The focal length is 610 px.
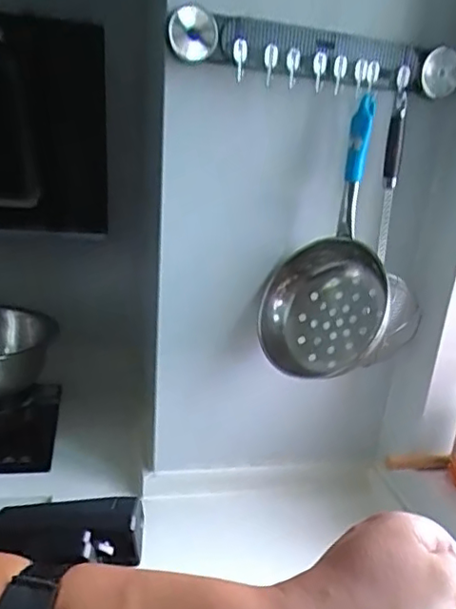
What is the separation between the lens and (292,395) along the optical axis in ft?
3.617

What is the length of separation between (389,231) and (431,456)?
38.0 cm

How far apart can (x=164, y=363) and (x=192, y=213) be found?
0.846ft

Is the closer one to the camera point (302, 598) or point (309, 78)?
point (302, 598)

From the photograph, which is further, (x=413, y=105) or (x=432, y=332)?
(x=432, y=332)

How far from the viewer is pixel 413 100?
3.025 feet

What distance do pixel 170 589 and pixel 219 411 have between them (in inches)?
34.66

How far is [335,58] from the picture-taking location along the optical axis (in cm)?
88.8

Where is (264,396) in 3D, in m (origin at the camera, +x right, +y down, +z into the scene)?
(0.067, 0.172, 1.106)

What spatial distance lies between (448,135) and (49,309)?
1.051 meters

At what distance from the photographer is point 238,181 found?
97.0cm

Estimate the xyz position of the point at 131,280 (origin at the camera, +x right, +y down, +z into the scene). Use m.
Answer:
(-0.237, -0.049, 1.576)

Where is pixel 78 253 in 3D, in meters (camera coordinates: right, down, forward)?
(-0.356, -0.110, 1.536)

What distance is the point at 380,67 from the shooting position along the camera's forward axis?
897mm

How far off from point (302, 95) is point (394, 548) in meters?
0.766

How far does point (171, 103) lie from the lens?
918mm

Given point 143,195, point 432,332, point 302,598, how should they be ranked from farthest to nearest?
1. point 143,195
2. point 432,332
3. point 302,598

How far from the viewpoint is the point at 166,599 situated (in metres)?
0.236

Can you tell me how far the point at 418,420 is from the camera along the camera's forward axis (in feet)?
3.357

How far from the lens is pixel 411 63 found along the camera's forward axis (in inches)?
35.46

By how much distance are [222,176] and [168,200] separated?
0.092m

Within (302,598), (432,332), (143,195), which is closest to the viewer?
(302,598)

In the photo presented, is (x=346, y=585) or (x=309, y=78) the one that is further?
(x=309, y=78)
